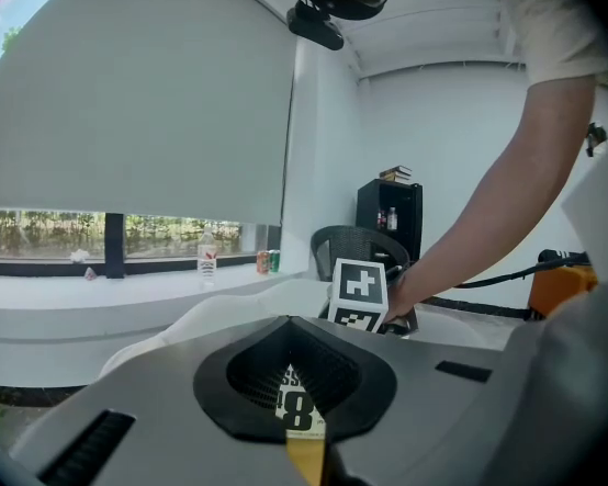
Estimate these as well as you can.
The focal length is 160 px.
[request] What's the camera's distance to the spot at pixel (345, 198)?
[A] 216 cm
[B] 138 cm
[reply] [B] 138 cm
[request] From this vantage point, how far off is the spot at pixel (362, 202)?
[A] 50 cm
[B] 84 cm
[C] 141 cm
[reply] [C] 141 cm
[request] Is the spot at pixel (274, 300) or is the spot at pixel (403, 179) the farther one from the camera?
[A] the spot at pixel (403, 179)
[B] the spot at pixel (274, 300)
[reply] [A] the spot at pixel (403, 179)
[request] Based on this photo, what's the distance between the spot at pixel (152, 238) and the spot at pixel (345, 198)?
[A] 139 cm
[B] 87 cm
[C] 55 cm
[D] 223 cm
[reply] [A] 139 cm
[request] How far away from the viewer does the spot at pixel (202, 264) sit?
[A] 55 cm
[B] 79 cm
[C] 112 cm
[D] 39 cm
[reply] [A] 55 cm
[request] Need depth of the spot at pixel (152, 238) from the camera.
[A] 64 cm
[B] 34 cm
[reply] [A] 64 cm
